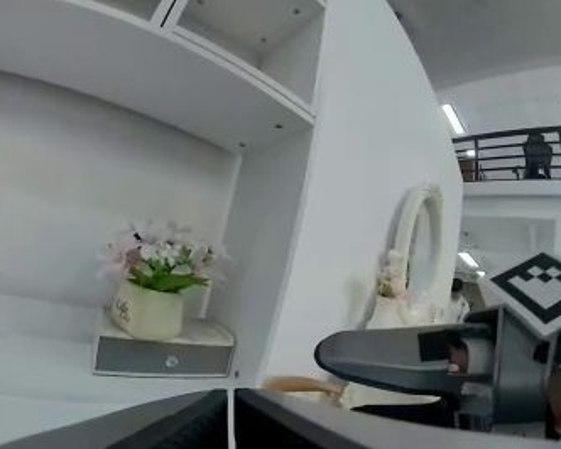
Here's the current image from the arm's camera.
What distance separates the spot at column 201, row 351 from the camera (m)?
0.384 m
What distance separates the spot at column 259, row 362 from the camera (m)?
0.377 m
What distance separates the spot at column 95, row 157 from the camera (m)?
0.422 m
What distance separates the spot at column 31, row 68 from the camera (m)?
0.300 m
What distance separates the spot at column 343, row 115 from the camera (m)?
0.888 m
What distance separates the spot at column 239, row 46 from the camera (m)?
0.624 m
